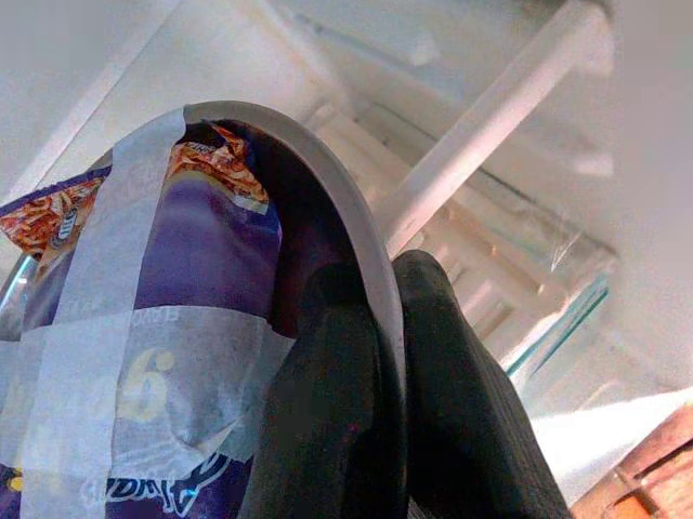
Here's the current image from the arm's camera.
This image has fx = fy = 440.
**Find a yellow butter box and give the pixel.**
I can't tell, because I don't see any yellow butter box.

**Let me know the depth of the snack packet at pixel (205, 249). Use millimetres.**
Roughly 99 mm.

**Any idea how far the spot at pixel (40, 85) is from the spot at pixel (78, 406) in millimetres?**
Somewhere around 224 mm.

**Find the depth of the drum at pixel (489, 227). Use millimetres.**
I don't see any drum in this image.

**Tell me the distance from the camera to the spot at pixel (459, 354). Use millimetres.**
Close to 63 mm.

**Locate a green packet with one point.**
There isn't a green packet in this view.

